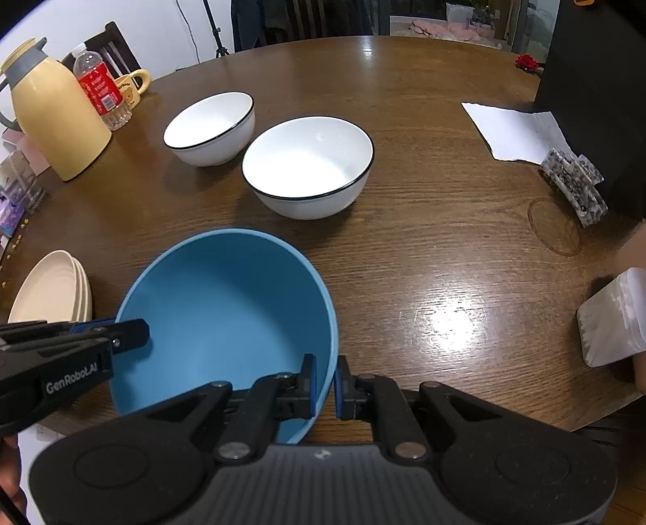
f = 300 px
**Question:** Say whether point 449,282 is located less than 410 mm from the camera that shot this.
1) Yes
2) No
**Answer:** 1)

**Question:** the camera and point 272,69 more than 700 mm apart?
1) Yes
2) No
**Answer:** 2)

**Question:** Is the distance from the camera to point 243,185 greater than the distance to point 351,437?
1) No
2) Yes
**Answer:** 2)

**Question:** Give me the range from the camera to point 151,119.
1) 436 mm
2) 1739 mm
3) 870 mm
4) 3475 mm
**Answer:** 1)

**Question:** Depth reading at point 486,262?
1) 55 mm
2) 116 mm
3) 247 mm
**Answer:** 3)

**Question:** Say the depth of point 167,347.
1) 525 mm
2) 308 mm
3) 181 mm
4) 896 mm
**Answer:** 3)

